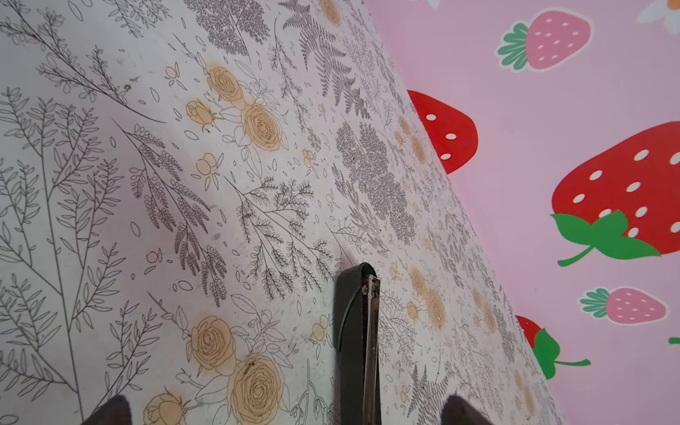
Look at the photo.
> Between the spot at (494,245) and the spot at (44,172), which is nearer the lens?
the spot at (44,172)
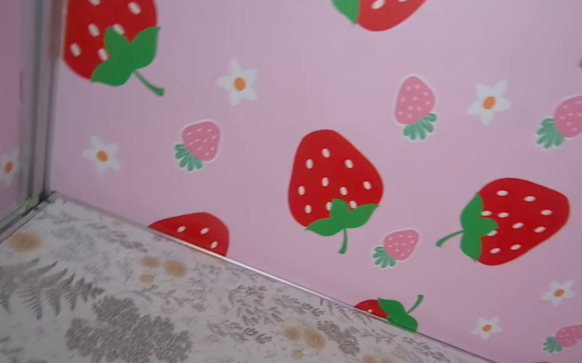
> Between the spot at (93,356) and the spot at (410,101), which is nearer the lens?
the spot at (93,356)
